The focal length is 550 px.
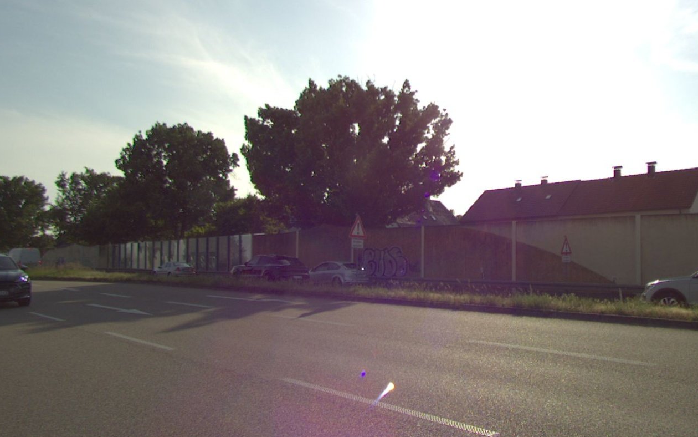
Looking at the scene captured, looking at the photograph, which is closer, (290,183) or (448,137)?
(290,183)

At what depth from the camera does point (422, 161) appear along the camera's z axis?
43465mm

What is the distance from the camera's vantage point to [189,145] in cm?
6426

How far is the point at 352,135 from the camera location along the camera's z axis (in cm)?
4350

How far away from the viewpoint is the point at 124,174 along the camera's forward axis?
220 feet

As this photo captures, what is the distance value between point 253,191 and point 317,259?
10279mm

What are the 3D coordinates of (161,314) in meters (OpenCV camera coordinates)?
(-5.03, 2.53, 15.45)

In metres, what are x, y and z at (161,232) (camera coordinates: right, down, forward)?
(-24.44, 1.80, 75.48)

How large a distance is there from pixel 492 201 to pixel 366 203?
22.7 meters

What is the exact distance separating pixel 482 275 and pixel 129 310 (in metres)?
17.2

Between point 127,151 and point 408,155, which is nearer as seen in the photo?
point 408,155

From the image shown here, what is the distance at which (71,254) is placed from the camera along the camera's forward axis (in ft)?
260

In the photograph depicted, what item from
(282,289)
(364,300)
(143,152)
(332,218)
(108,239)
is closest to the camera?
(364,300)

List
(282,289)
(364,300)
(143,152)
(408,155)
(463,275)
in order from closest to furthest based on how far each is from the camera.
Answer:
(364,300) < (282,289) < (463,275) < (408,155) < (143,152)

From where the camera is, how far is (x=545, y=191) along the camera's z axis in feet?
172

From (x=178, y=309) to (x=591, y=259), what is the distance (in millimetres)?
16966

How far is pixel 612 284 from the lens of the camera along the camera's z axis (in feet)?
73.7

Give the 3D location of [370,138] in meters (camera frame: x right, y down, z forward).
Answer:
(1.46, -4.92, 35.51)

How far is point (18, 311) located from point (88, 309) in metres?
1.87

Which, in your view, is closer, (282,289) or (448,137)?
(282,289)

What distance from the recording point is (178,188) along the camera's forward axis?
203ft

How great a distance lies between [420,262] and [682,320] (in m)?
21.0

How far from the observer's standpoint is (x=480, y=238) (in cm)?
2785
